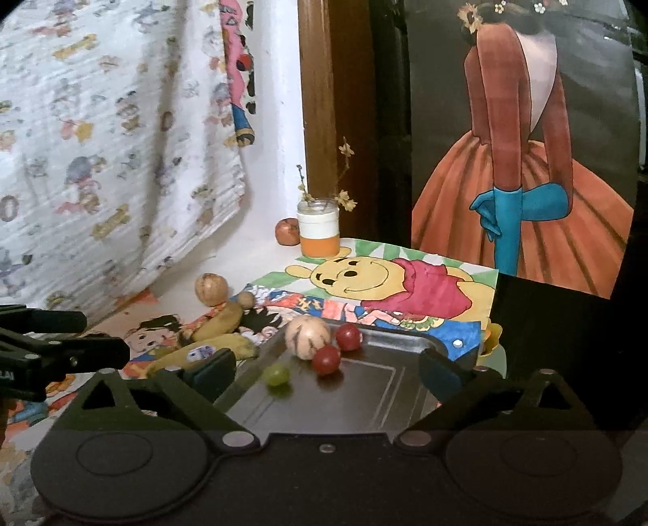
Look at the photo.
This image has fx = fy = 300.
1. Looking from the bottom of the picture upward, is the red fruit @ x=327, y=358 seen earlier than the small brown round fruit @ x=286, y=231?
yes
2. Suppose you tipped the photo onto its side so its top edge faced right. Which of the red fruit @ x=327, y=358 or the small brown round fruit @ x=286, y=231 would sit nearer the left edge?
the red fruit
